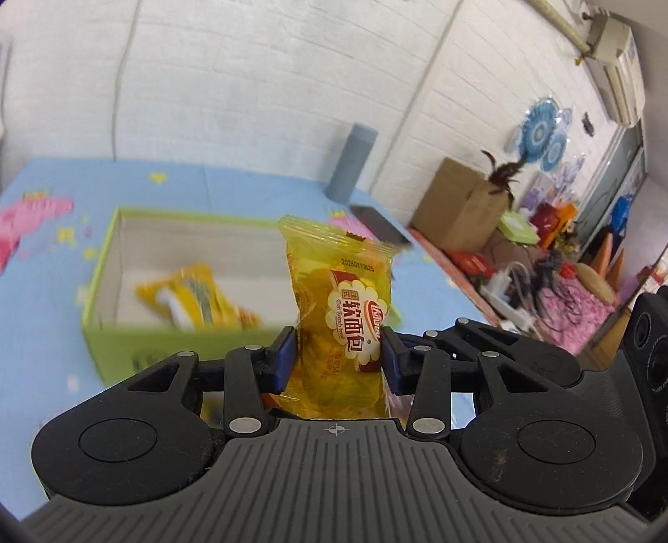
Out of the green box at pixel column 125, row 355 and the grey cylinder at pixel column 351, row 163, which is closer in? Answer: green box
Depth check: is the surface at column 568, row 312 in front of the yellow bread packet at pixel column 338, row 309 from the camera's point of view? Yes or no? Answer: No.
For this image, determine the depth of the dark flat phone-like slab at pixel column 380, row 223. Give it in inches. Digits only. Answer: 27.4
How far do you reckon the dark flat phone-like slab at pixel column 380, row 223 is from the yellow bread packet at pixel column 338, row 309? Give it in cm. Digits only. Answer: 57.4
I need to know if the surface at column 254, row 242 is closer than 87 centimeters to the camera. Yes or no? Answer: Yes.
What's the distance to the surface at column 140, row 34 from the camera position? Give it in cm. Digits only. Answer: 36.2
